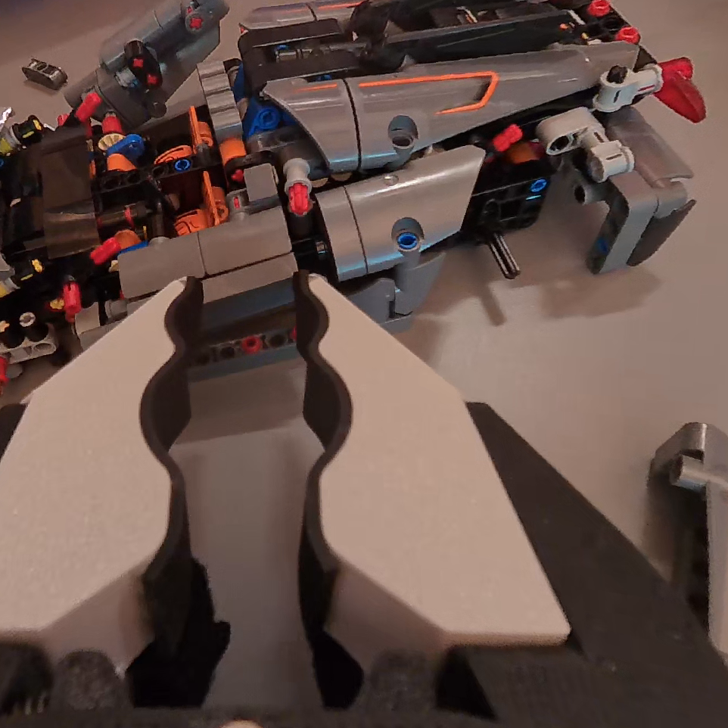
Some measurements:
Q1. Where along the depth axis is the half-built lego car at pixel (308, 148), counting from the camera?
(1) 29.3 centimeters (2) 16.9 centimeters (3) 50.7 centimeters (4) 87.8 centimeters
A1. (2)

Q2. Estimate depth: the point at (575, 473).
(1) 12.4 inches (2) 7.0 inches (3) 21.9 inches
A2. (2)

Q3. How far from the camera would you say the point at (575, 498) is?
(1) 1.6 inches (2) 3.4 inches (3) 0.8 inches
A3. (2)

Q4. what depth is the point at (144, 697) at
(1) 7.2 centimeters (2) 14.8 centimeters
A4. (2)

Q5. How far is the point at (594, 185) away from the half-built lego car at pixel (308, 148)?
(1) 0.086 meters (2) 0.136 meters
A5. (1)

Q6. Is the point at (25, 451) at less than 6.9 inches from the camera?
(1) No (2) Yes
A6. (2)

